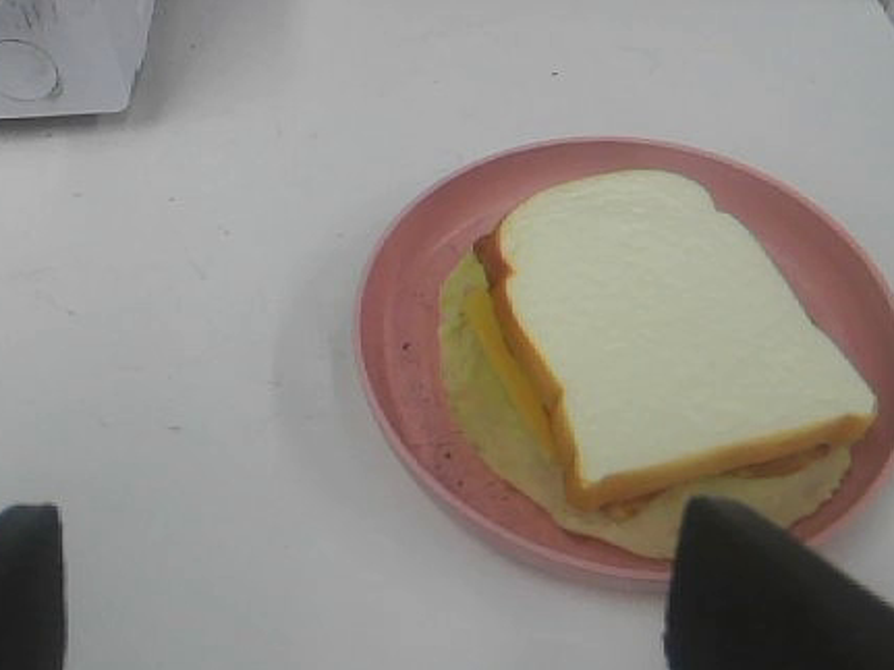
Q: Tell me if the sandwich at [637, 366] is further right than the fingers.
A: yes
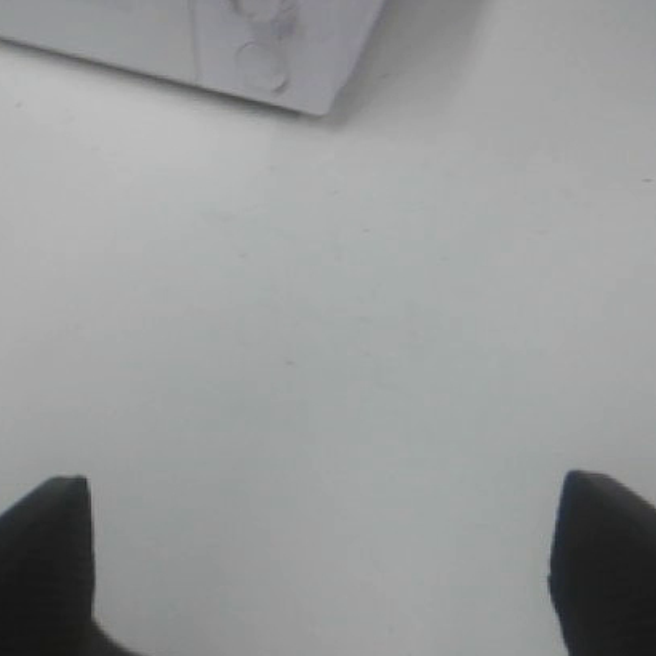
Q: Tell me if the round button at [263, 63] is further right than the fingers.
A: no
